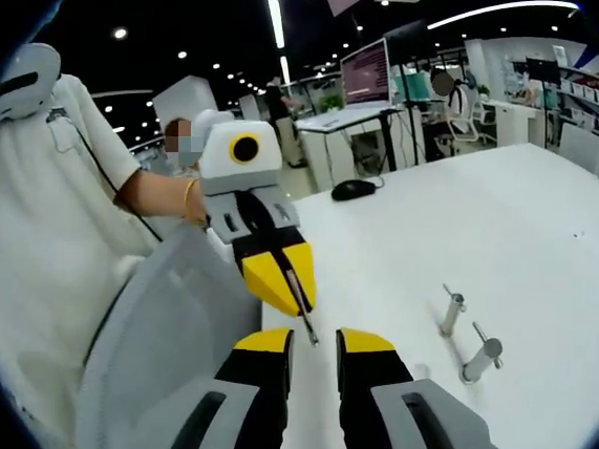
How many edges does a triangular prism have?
Nine edges
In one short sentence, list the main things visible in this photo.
The photo shows gripper jaws, a hand-held gripper holding a thin metal rod, a white table with metal posts, a computer mouse, people, desks and screens.
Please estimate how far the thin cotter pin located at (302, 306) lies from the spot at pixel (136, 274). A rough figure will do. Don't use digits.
two hundred fourteen millimetres
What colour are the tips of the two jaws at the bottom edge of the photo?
Yellow
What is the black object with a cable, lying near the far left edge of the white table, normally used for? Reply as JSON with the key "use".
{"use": "moving a pointer and clicking on a computer"}
